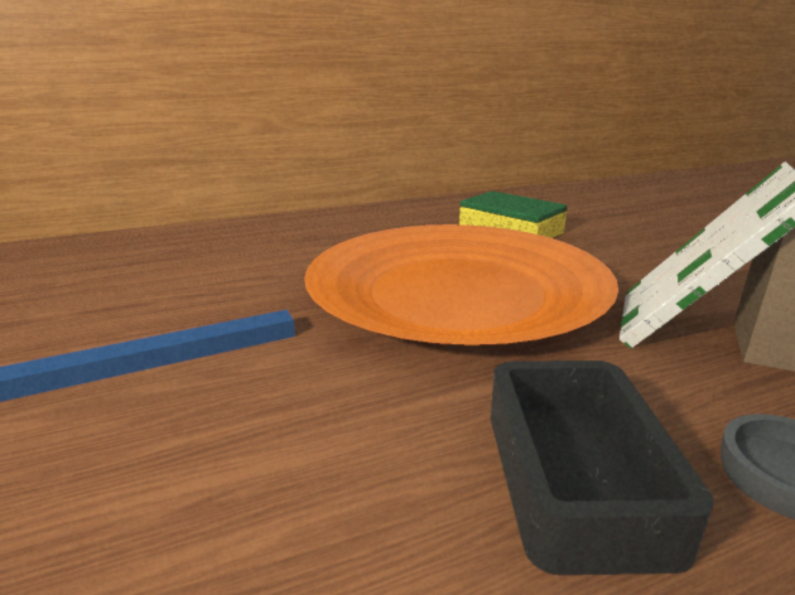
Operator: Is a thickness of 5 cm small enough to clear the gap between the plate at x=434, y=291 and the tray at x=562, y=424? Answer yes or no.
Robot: No.
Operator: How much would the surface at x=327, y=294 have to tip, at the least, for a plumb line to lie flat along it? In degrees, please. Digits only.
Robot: 70
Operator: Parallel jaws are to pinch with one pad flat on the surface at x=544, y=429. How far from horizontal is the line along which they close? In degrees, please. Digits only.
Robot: 90
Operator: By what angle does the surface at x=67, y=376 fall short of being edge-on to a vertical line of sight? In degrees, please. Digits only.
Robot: 0
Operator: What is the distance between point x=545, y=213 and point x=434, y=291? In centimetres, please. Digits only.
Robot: 16
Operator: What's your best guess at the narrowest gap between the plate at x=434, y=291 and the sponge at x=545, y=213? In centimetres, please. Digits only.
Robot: 2
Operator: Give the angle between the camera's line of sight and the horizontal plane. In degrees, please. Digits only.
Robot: 25
